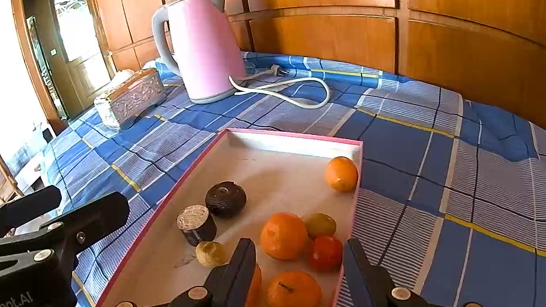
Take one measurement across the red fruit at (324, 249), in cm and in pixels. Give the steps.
Actual size ≈ 2.9 cm
Opposite edges: (324, 235), (324, 271)
Apparent size = 271 - 235 = 36 px
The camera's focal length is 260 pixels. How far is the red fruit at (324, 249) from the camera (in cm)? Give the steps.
Distance from the camera = focal length * actual size / apparent size = 260 * 2.9 / 36 = 20.9 cm
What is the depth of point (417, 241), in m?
0.219
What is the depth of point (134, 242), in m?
0.201
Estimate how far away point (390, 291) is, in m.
0.077
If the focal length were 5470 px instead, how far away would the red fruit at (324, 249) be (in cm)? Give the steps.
Distance from the camera = focal length * actual size / apparent size = 5470 * 2.9 / 36 = 440.6 cm
